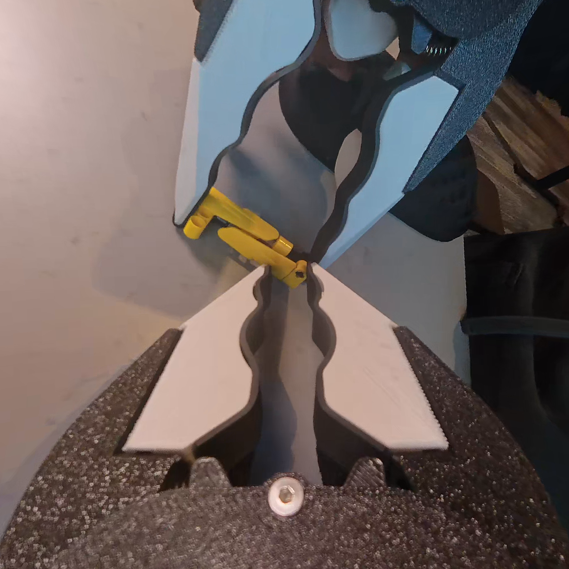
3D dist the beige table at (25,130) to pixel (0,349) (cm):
8.8
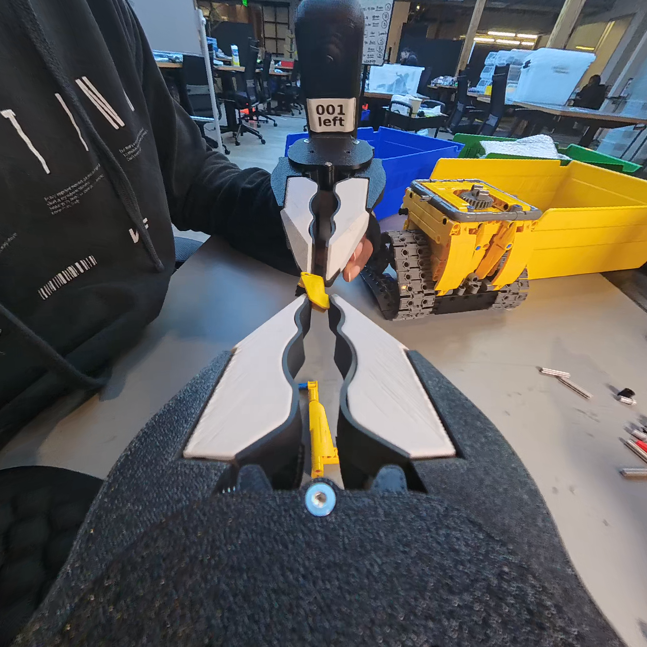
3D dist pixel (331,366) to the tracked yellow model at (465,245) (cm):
15.5
